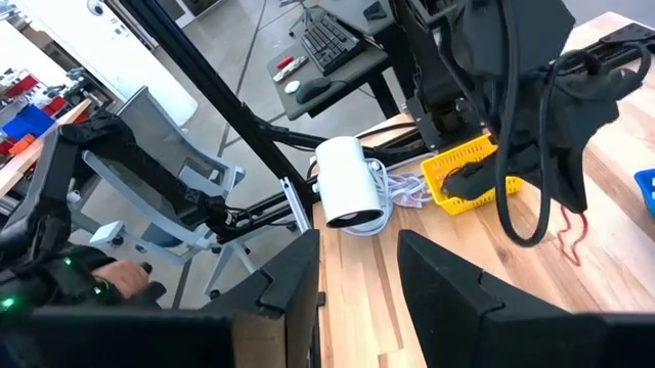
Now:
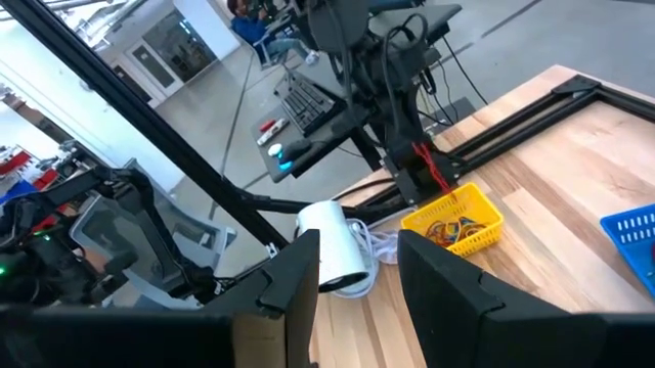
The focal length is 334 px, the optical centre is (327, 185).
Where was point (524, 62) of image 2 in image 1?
hidden
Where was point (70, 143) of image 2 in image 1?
[77, 72]
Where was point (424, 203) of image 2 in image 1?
[445, 149]
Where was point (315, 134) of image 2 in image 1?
[336, 73]
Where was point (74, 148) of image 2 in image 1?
[81, 77]
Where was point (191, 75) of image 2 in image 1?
[203, 8]
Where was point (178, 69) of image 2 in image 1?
[189, 1]
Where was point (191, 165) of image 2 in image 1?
[213, 89]
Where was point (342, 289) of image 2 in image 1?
[354, 227]
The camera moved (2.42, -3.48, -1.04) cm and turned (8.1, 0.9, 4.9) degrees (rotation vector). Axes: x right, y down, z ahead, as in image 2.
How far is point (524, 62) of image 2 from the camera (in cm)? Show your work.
Same point in image 1: hidden, so can't triangulate
Estimated depth ≈ 230.9 cm
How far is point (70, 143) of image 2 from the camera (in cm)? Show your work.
Same point in image 1: (77, 72)
Lens distortion: small
Corrected for the turn = (77, 72) rotated by (-8.1, -0.9, -4.9) degrees = (70, 143)
Shift in x = 70 - 70 = 0 px, too small to triangulate
Estimated depth ≈ 411.6 cm
